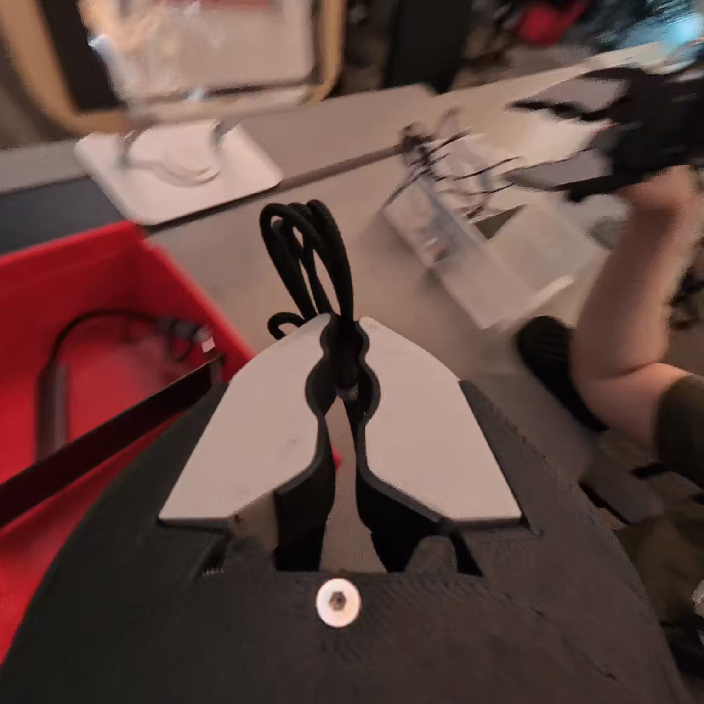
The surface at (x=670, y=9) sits 439 cm from the camera.
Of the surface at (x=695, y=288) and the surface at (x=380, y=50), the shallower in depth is the surface at (x=695, y=288).
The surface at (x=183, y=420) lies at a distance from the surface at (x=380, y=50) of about 330 cm.
